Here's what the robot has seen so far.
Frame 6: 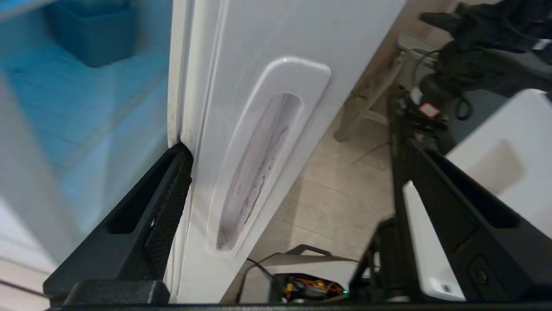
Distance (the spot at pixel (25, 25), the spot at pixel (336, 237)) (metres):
1.48
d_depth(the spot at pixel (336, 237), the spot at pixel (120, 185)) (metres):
1.20
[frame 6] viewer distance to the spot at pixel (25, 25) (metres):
0.37
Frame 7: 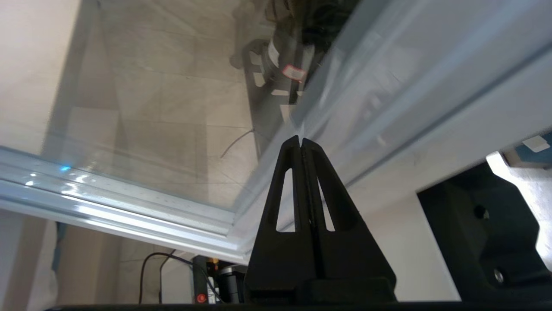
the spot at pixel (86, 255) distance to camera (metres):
0.74
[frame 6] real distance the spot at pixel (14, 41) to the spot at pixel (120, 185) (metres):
0.24
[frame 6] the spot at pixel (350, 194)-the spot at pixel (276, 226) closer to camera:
spot at pixel (276, 226)
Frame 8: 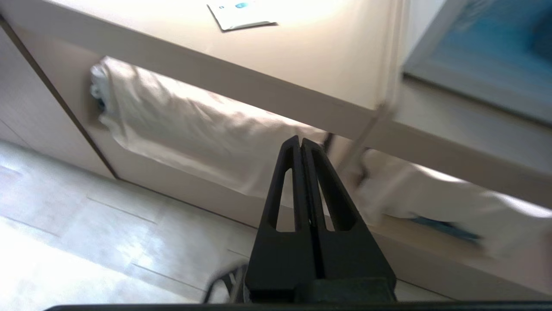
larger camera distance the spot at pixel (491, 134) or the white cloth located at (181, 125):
white cloth located at (181, 125)
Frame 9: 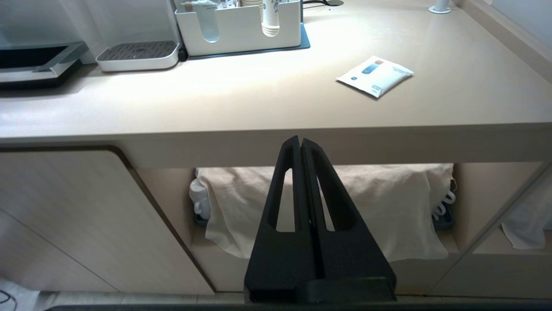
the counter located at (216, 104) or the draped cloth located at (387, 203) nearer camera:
counter
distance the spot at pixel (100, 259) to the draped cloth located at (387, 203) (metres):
0.92
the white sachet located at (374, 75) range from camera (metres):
0.56
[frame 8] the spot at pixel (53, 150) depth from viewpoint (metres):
1.19
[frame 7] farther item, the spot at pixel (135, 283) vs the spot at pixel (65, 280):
spot at pixel (135, 283)
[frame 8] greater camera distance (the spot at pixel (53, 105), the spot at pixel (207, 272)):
spot at pixel (207, 272)
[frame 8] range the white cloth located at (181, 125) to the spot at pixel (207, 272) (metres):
0.63
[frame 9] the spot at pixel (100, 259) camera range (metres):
0.92
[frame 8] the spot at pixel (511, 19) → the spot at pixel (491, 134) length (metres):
0.30
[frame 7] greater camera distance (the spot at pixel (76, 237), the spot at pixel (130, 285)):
spot at pixel (130, 285)
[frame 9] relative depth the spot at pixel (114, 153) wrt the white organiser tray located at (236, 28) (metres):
-0.10
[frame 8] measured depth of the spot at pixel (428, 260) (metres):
0.97
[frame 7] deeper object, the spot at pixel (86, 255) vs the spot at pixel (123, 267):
spot at pixel (123, 267)
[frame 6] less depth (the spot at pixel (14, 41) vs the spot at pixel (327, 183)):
spot at pixel (14, 41)
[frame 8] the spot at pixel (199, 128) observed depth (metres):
0.89
